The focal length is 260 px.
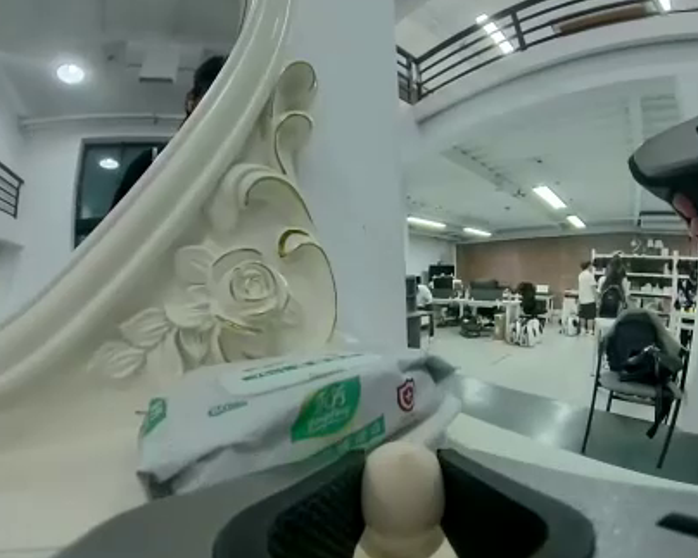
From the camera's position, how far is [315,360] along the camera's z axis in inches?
6.33

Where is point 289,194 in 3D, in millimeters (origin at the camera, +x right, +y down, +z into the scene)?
(-54, -77, 238)

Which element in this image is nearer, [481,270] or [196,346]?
[196,346]

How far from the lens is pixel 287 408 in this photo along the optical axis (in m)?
0.099

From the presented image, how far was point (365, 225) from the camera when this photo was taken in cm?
33.7

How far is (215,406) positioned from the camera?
0.321 ft

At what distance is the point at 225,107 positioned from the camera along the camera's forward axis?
0.200 metres

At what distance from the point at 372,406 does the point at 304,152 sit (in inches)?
10.69

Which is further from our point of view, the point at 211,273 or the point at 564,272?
the point at 564,272

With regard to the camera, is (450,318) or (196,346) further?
(450,318)

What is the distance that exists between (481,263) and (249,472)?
5.598 m

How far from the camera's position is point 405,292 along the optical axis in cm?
37.6

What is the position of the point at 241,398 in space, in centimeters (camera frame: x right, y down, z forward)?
(-4.9, 5.0, 10.5)

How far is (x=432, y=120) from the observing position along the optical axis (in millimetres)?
2453

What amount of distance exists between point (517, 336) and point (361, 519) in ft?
16.463

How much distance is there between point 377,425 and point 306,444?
41 mm

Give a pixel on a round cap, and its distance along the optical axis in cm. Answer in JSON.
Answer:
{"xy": [403, 498], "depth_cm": 6.9}

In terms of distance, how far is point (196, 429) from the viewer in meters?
0.086
